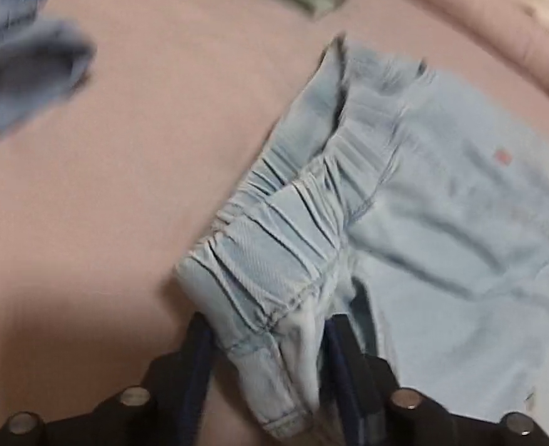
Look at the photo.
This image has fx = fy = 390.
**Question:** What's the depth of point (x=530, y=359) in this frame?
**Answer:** The depth is 166 mm.

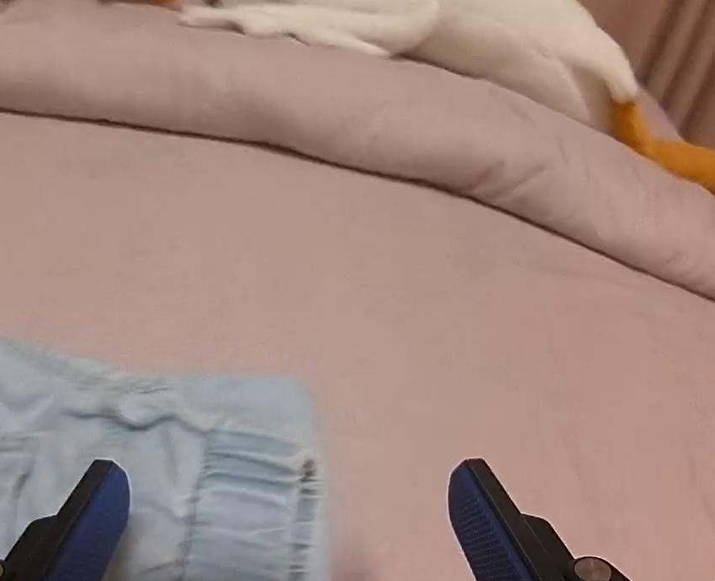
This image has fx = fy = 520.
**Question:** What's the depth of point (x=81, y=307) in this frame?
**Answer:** The depth is 238 mm.

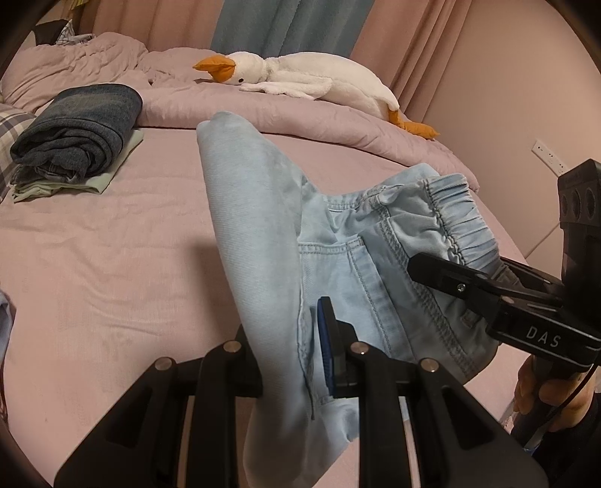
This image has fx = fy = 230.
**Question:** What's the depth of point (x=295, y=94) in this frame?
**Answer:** The depth is 510 mm.

